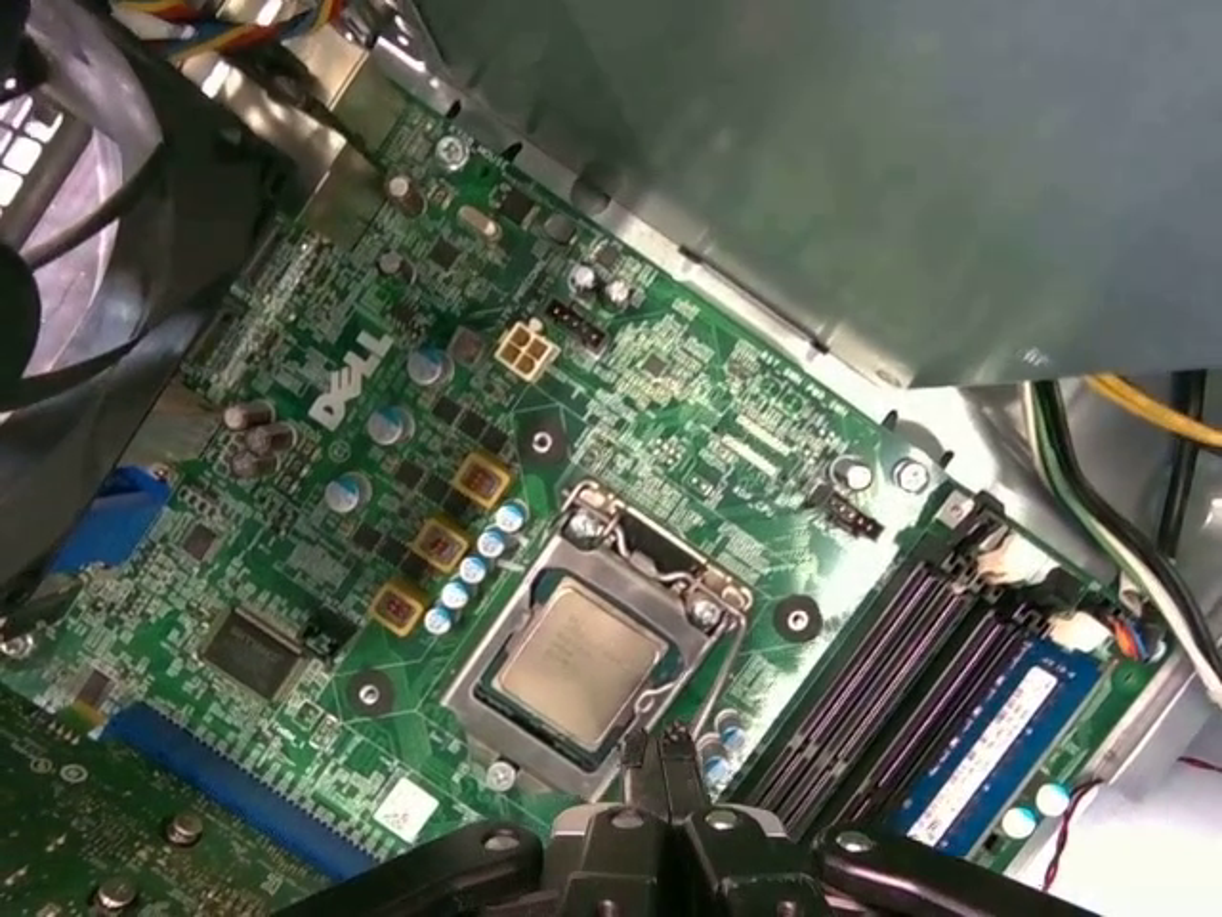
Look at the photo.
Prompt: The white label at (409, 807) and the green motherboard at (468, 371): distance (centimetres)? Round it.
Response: Looks like 11 centimetres.

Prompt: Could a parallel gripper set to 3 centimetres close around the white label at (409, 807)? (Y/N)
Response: Y

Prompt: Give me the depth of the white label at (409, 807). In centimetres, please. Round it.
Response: Approximately 19 centimetres.

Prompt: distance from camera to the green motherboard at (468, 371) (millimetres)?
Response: 181 millimetres from the camera.

